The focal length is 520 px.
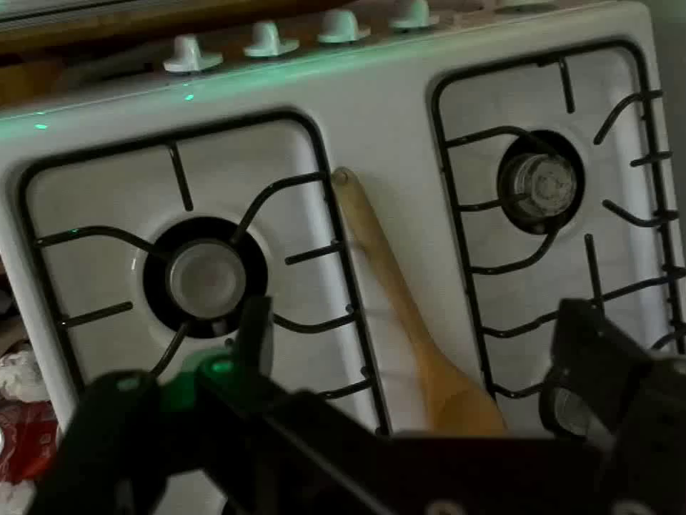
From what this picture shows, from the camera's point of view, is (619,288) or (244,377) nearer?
(244,377)

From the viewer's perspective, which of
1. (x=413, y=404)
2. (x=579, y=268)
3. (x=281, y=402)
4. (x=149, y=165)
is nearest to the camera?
(x=281, y=402)

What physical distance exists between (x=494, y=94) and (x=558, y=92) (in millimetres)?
68

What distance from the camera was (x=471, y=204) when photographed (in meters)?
0.49

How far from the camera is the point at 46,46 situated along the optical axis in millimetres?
440

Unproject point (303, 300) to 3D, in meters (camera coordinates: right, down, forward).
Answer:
(-0.035, 0.037, 0.454)

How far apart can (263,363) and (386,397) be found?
350 millimetres

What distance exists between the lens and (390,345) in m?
0.46

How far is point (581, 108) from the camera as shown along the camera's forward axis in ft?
1.68

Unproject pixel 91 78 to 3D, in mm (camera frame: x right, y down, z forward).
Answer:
(-230, -164, 467)

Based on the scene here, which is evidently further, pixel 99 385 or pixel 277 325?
pixel 277 325

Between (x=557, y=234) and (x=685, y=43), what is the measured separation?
233 millimetres

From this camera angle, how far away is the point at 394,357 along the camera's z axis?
463 mm

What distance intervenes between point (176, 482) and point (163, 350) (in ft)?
0.37

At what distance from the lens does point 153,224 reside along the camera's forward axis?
1.347 ft

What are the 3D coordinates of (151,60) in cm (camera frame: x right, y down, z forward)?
(-17.8, -18.3, 47.8)

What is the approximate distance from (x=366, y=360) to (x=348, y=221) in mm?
125

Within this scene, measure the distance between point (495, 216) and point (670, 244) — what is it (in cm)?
19.6

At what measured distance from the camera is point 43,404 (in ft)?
2.03

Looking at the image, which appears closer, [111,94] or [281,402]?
[281,402]

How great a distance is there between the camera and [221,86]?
40.6 cm

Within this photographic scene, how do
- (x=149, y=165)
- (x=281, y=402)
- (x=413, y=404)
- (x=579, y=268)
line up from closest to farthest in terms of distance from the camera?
(x=281, y=402) → (x=149, y=165) → (x=413, y=404) → (x=579, y=268)

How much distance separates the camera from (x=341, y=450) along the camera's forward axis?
84mm
